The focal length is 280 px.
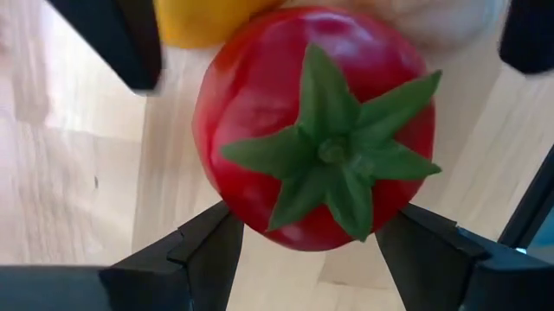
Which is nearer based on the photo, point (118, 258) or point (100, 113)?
point (100, 113)

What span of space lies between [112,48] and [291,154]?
3.8 centimetres

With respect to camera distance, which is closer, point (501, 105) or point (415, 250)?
point (415, 250)

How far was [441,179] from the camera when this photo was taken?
13.1 centimetres

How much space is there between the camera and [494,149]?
12.8 centimetres

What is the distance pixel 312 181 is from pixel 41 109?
4.18 inches

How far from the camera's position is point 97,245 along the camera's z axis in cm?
12.5

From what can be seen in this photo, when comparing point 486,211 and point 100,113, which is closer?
point 100,113

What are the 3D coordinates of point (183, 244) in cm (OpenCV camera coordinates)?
(-2.2, 2.0, 6.6)

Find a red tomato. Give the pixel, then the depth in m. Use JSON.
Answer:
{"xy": [312, 130], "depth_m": 0.061}

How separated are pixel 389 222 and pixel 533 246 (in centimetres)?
12.1

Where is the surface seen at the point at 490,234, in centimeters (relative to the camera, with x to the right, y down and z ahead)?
(11.1, 4.0, 14.6)

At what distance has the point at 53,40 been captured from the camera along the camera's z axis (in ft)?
0.316

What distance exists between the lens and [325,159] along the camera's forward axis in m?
0.063

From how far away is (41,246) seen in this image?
0.122 metres

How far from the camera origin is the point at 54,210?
117mm

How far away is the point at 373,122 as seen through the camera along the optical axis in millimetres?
62

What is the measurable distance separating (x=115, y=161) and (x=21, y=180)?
38 millimetres
